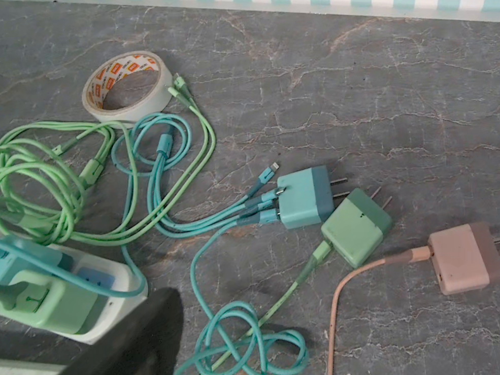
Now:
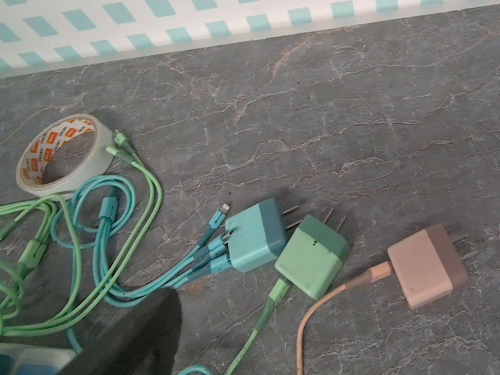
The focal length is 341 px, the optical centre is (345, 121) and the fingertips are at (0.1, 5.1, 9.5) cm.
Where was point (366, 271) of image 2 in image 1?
[406, 251]
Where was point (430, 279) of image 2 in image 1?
[468, 271]
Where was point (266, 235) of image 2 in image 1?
[316, 198]
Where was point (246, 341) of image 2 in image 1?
[286, 291]
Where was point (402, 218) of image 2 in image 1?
[443, 210]
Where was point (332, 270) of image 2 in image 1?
[374, 244]
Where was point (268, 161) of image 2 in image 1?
[319, 131]
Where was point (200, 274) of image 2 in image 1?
[248, 222]
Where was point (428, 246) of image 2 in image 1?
[470, 240]
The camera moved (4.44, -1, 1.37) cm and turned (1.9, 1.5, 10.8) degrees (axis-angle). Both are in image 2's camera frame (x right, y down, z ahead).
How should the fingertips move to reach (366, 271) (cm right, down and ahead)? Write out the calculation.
Match in image 1: (406, 251)
Lens distortion: small
Corrected for the turn = (406, 251) rotated by (-1.9, -1.5, -10.8) degrees = (422, 250)
Shift in x = 422 − 366 = 56 px
Pixels from centre = 422 − 345 = 77 px
Depth = (focal length × move right − pixels from centre × move ahead) ÷ shift = (341 × 4.44 − 77 × 1.37) ÷ 56 = (1514.04 − 105.49) ÷ 56 = 1408.55 ÷ 56 = 25.2 cm
Right of the camera ≈ 1.6 cm
Down from the camera ≈ 10.4 cm
Offset = (right, down, depth) − fingertips = (1.6, 10.4, 25.2) − (0.1, 5.1, 9.5) = (1.5, 5.3, 15.7) cm
Would closing now pinch that exact spot? no
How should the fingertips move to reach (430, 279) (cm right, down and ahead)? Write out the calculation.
Match in image 1: (468, 271)
Lens distortion: small
Corrected for the turn = (468, 271) rotated by (-1.9, -1.5, -10.8) degrees = (487, 258)
Shift in x = 487 − 430 = 57 px
Pixels from centre = 487 − 345 = 142 px
Depth = (focal length × move right − pixels from centre × move ahead) ÷ shift = (341 × 4.44 − 142 × 1.37) ÷ 57 = (1514.04 − 194.54) ÷ 57 = 1319.5 ÷ 57 = 23.1 cm
Right of the camera ≈ 5.8 cm
Down from the camera ≈ 10.1 cm
Offset = (right, down, depth) − fingertips = (5.8, 10.1, 23.1) − (0.1, 5.1, 9.5) = (5.7, 5.0, 13.6) cm
Would closing now pinch that exact spot? no
